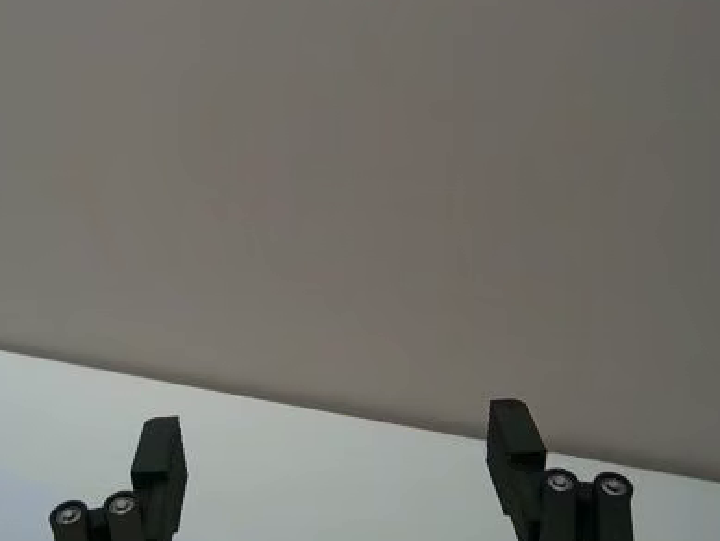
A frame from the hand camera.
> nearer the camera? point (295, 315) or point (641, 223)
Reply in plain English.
That's point (641, 223).
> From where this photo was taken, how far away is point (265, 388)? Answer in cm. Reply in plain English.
Around 50.2 centimetres.
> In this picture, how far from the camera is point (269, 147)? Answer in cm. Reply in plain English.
That's 43.1 centimetres.
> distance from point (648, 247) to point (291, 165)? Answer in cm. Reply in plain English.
Approximately 20.3 centimetres.
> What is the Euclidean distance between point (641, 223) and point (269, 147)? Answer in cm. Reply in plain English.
~21.1 centimetres
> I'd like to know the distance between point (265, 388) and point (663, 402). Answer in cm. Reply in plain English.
My estimate is 24.9 centimetres.
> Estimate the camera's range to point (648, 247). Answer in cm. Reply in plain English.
That's 39.6 centimetres.
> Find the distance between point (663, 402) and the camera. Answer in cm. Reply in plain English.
43.3 centimetres from the camera.
